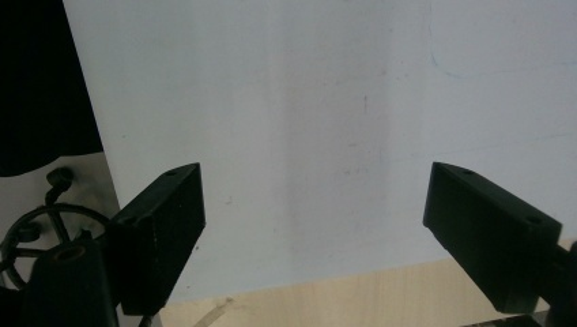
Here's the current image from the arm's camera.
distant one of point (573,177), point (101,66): point (573,177)
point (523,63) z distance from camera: 10.9 inches
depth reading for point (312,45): 10.0 inches
